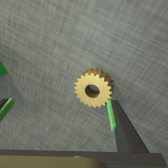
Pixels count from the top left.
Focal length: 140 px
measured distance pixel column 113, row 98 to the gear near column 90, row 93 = 2.4 centimeters
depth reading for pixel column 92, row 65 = 12.7 centimeters
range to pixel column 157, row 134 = 13.6 centimeters
